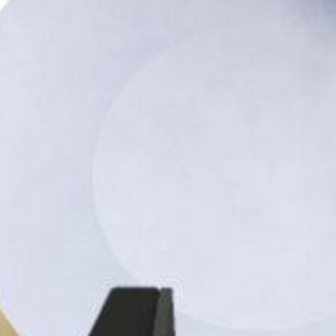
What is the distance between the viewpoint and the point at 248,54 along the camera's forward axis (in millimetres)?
216

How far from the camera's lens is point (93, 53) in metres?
0.215

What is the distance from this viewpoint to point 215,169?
9.08 inches

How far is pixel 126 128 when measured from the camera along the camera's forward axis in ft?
0.750

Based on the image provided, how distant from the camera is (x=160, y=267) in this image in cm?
24.5
